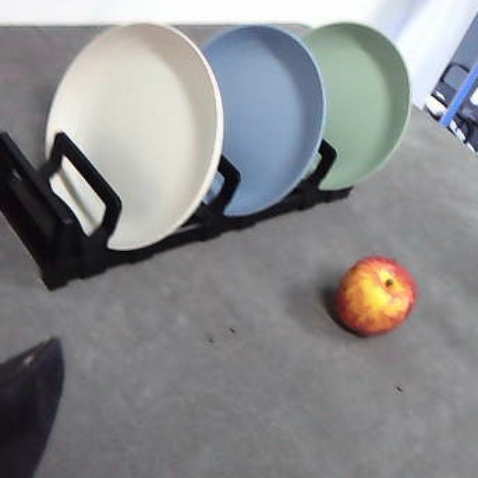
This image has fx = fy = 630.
Please estimate how far the apple near (376,290) lies from the blue plate near (265,70). Answer in centimetres. Answer: 25.8 centimeters.
Would you mind estimating how wide the apple near (376,290) is? Answer in centimetres. Answer: 6.9 centimeters.
Report the depth value at the blue plate near (265,70). Answer in centimetres. Answer: 66.4 centimeters.
